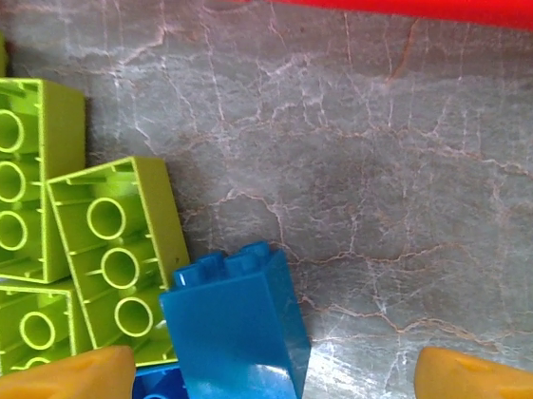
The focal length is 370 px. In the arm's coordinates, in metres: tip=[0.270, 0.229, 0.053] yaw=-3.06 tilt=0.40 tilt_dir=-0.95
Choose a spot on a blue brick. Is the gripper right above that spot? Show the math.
Blue brick: at (237, 332)
Where the gripper would land: (281, 352)
Error right in the image ~ -0.012 m
Error up in the image ~ 0.005 m
Image right, in the arm's axes = (cos(yaw), sin(yaw)) = (cos(-3.06), sin(-3.06)) = (-0.997, -0.082)
Image up, in the arm's axes = (-sin(yaw), cos(yaw)) = (0.082, -0.997)
Move = error right * image right + error up * image up = -0.012 * (-0.997, -0.082) + 0.005 * (0.082, -0.997) = (0.012, -0.004) m
Goal = tip + move = (0.270, 0.229) + (0.012, -0.004) = (0.282, 0.225) m
Distance to move = sqrt(0.012**2 + (-0.004)**2) = 0.013 m
Lined up (within 0.02 m)? 0.013 < 0.02, so yes
